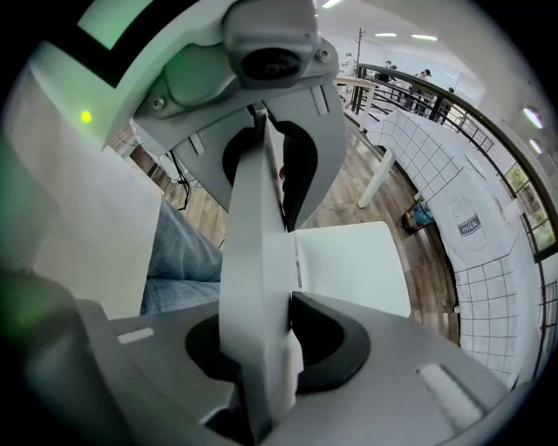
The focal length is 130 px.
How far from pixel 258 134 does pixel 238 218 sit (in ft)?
0.24

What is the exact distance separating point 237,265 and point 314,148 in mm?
73

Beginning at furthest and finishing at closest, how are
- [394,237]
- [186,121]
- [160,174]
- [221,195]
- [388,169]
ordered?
[160,174]
[394,237]
[388,169]
[221,195]
[186,121]

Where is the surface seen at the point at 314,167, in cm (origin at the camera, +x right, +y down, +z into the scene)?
(2.1, -3.6, 7.5)

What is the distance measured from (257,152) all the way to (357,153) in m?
1.70

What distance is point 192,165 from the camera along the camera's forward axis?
0.07 m

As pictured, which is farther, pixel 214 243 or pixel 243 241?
pixel 214 243

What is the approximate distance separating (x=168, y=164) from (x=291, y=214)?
1907mm

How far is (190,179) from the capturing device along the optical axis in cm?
138.5

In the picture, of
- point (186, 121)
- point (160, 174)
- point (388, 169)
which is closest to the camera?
point (186, 121)

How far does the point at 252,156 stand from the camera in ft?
0.28

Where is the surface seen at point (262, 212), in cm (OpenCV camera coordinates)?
(-0.9, -0.7, 6.8)

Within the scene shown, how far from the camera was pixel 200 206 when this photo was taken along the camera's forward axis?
1.16 meters

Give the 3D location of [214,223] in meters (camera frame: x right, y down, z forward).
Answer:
(-0.558, -0.022, 1.052)

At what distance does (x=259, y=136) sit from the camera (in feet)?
0.30

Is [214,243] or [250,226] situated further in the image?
[214,243]

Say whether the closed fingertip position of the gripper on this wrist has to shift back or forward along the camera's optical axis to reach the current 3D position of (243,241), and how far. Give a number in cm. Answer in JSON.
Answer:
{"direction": "back", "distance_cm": 4.7}

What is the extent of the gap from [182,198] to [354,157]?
196.5cm

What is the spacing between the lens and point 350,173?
1.14 metres

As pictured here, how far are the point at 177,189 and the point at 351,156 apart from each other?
2.08 metres

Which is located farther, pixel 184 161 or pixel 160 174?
pixel 160 174

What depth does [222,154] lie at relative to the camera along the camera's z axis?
6.4 centimetres

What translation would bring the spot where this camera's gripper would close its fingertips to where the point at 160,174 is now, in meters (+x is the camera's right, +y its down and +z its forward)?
(-1.884, -0.873, 1.491)

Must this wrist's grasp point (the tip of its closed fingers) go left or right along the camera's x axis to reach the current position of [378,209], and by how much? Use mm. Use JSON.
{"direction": "right", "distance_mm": 831}

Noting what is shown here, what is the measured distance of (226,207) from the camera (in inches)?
3.69

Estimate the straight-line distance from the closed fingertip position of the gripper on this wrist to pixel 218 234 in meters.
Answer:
1.02

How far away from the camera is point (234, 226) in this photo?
0.07m
